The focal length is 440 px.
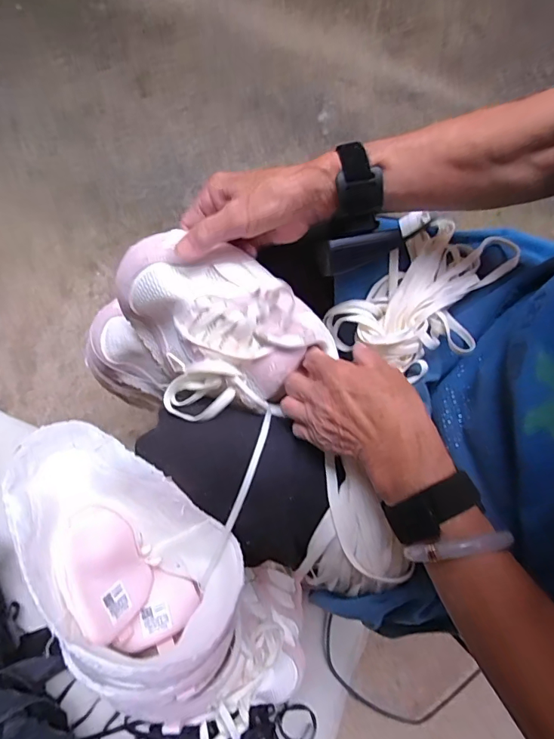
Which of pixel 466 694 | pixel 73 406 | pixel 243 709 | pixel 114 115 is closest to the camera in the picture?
pixel 243 709

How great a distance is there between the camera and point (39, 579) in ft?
1.020

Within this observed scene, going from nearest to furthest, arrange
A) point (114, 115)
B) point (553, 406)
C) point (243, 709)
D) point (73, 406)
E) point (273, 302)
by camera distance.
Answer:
point (553, 406) < point (273, 302) < point (243, 709) < point (73, 406) < point (114, 115)

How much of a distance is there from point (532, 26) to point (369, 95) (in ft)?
1.783

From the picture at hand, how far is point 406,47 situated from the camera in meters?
1.160

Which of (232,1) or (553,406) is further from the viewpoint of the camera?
(232,1)

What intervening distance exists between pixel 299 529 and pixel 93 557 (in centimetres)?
17.4

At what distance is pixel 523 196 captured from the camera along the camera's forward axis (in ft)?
1.164

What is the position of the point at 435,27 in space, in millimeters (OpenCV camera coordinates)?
(426, -915, 1191)

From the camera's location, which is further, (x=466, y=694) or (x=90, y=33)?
(x=90, y=33)

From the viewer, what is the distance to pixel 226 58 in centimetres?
112.7

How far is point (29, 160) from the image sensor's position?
100.0 centimetres

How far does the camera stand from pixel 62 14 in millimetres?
1196

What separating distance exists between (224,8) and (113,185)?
2.099 feet

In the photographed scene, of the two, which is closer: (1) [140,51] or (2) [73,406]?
(2) [73,406]

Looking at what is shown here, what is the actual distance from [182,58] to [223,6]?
0.214 m

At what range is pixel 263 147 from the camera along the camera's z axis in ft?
3.397

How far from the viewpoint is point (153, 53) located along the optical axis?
1.133m

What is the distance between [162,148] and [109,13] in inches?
21.25

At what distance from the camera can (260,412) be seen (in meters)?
0.400

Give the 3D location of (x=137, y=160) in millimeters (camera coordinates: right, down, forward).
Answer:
(-313, -469, 1000)

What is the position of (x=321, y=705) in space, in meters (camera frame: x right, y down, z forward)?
(0.065, 0.494, 0.654)

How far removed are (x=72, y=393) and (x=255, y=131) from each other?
28.33 inches
